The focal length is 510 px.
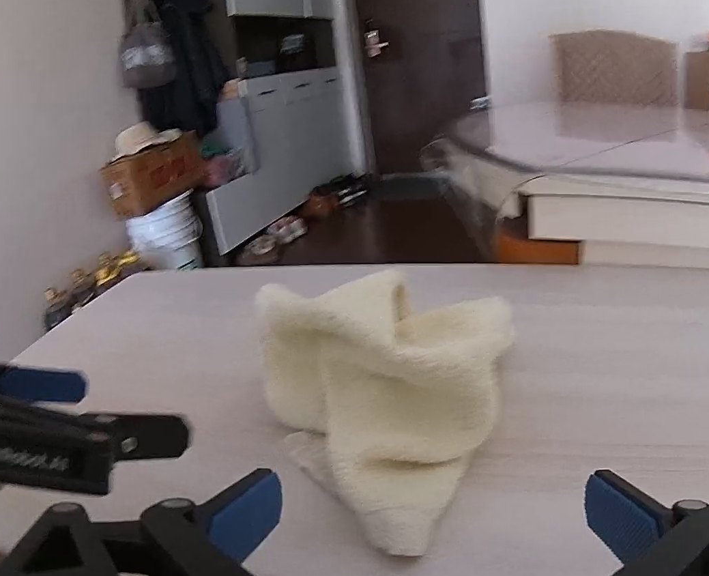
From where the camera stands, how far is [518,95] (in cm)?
168.3

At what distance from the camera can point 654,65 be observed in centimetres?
130.1

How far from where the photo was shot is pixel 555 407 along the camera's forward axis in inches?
10.11

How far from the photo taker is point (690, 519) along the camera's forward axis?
0.226ft

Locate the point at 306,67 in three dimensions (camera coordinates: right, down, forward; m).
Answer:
(-0.362, -1.489, 3.194)

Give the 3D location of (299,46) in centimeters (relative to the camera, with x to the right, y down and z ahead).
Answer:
(-40.4, -160.6, 310.3)

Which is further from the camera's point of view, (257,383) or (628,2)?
(628,2)

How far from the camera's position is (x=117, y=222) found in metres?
2.071

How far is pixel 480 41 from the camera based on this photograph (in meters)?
2.946

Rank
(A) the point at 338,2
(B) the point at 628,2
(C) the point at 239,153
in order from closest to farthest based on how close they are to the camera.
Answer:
(B) the point at 628,2, (C) the point at 239,153, (A) the point at 338,2

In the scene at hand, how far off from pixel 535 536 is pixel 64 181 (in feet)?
7.035

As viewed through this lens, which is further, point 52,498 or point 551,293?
point 551,293

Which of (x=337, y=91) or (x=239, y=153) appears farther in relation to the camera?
(x=337, y=91)

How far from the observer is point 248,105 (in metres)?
2.417

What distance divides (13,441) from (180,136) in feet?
7.191

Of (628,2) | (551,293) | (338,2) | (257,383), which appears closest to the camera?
(257,383)

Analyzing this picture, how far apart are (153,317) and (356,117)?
10.371ft

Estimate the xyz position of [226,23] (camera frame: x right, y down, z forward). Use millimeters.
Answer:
(-671, -1322, 2232)

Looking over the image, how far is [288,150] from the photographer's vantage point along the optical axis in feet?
9.099

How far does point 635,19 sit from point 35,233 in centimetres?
229.2

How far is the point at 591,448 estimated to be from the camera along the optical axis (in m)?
0.221

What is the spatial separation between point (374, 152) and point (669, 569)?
3649 millimetres

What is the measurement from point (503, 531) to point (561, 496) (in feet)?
0.107
